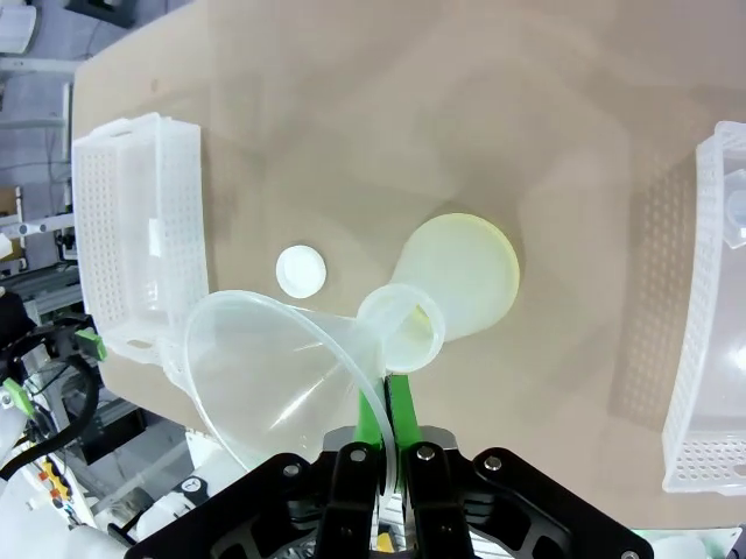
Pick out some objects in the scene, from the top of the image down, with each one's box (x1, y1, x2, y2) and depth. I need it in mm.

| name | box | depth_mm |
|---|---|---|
| white plastic basket | [72, 113, 209, 365] | 524 |
| white plastic basket | [662, 122, 746, 495] | 303 |
| white round cap | [276, 245, 326, 299] | 423 |

